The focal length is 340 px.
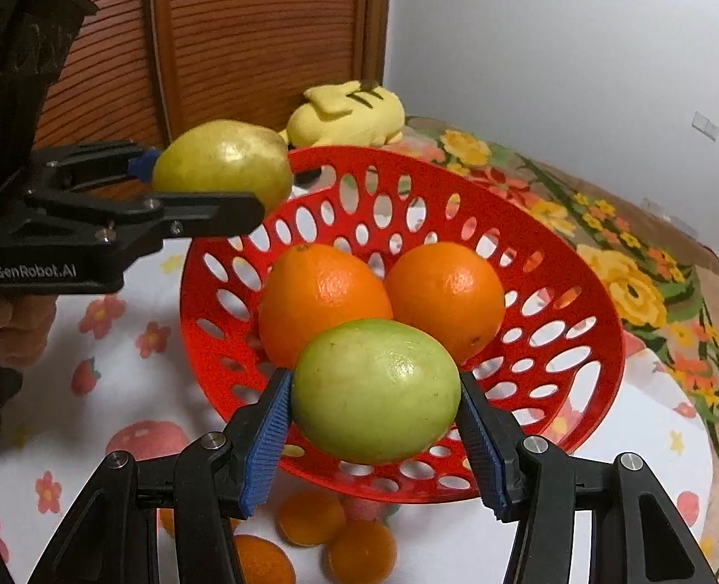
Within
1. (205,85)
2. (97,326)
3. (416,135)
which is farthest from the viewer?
(416,135)

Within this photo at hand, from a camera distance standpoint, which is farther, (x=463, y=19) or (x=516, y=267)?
(x=463, y=19)

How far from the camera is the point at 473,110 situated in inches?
68.44

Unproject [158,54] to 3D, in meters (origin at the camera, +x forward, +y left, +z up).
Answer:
(0.510, 0.438, 0.503)

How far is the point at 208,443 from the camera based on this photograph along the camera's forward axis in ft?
0.24

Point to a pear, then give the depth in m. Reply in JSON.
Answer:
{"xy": [220, 167], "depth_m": 0.127}

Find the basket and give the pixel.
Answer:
[595,362]

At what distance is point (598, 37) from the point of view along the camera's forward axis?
102.2cm

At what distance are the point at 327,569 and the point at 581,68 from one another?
201.5 centimetres

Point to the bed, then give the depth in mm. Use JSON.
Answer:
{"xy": [647, 274], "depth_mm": 722}

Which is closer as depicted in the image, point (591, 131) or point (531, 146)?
point (591, 131)

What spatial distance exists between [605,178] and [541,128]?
0.46m

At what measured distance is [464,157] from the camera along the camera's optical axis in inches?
41.94

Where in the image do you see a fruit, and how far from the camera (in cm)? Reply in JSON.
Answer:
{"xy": [376, 391], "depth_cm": 9.0}

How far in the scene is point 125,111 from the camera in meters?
0.56

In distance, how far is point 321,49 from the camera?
2.856 ft

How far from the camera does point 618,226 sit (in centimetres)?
86.6

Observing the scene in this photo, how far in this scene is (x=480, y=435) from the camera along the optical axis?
82 mm

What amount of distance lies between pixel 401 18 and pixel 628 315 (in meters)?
1.97

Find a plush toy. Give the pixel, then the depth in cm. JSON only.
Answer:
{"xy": [349, 117], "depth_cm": 87.8}

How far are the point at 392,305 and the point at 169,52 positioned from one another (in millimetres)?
755

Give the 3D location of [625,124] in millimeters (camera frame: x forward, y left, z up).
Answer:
(1226, -1375, 867)
